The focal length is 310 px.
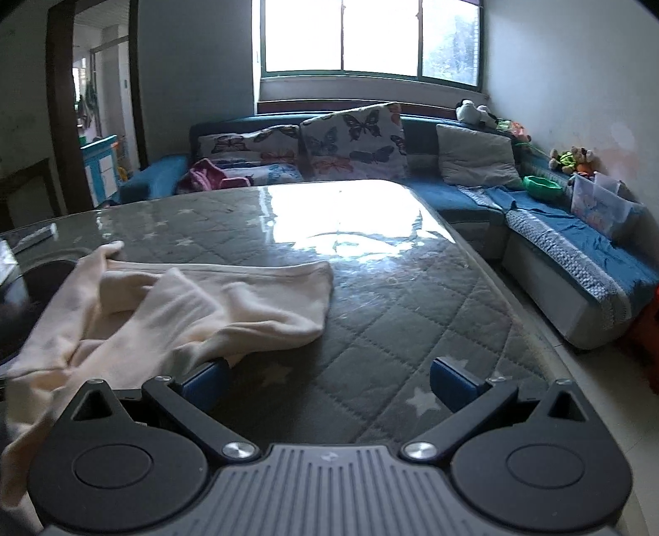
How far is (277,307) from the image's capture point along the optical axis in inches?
9.80

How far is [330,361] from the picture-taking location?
212 mm

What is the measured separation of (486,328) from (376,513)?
233 millimetres

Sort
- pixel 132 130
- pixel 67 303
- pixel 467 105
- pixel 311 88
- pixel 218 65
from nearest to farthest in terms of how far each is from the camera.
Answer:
pixel 67 303 < pixel 218 65 < pixel 467 105 < pixel 311 88 < pixel 132 130

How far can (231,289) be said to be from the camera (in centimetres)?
27.1

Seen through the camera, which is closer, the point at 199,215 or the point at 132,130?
the point at 199,215

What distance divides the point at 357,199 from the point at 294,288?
26.5 cm

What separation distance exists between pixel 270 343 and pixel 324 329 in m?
0.057

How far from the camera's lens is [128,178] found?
11.078 ft

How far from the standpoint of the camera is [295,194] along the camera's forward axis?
50.8 centimetres

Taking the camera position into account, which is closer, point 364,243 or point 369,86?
point 364,243

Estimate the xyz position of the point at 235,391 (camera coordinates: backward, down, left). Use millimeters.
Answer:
(-187, 81, 63)

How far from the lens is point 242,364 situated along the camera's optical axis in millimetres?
208

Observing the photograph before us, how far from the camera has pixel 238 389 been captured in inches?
7.44

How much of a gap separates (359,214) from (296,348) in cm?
25.7

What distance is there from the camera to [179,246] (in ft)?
1.187

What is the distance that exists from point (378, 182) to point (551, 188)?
1.517 meters

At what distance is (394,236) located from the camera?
377 mm

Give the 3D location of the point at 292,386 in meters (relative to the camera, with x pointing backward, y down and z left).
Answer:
(-0.193, 0.078, 0.024)

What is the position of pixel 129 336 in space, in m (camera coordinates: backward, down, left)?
(-0.181, 0.046, 0.141)

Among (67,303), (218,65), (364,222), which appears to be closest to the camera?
(67,303)

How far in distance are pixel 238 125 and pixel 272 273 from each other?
1.696m

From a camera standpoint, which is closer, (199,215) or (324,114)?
(199,215)
